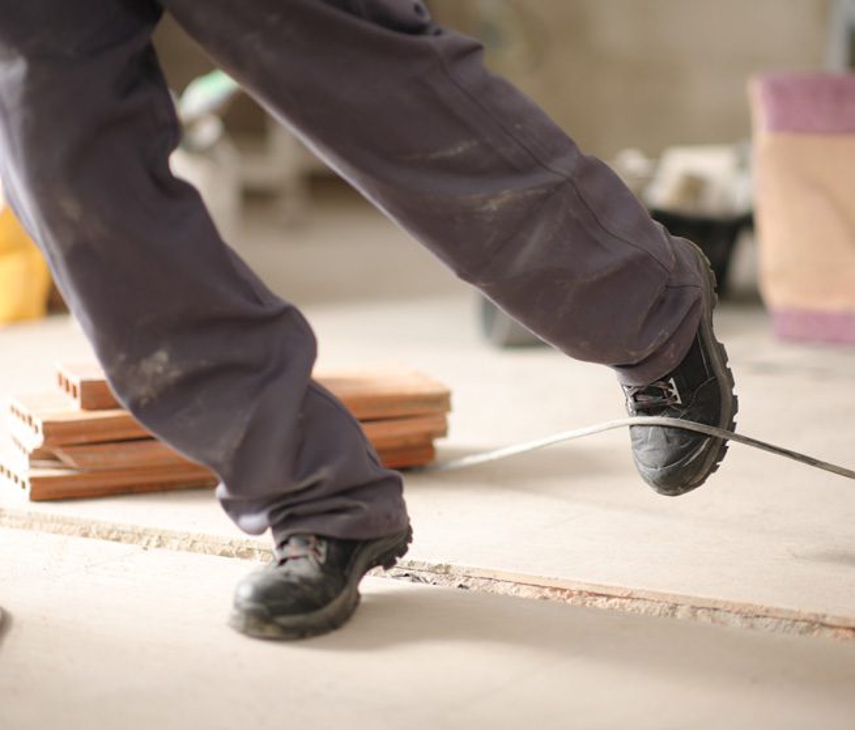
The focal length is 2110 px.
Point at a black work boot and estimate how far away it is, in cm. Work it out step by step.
Location: (687, 403)
Endpoints: (666, 495), (705, 257)
Span in pixels = √((705 - 666)² + (495 - 257)²) = 241 px
Physical span ≈ 27.0 cm
Depth = focal length × physical span / span in pixels = 2110 × 27.0 / 241 = 236.4 cm
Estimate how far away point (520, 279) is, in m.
2.104
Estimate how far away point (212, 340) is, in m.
2.078
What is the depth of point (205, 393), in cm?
207.9
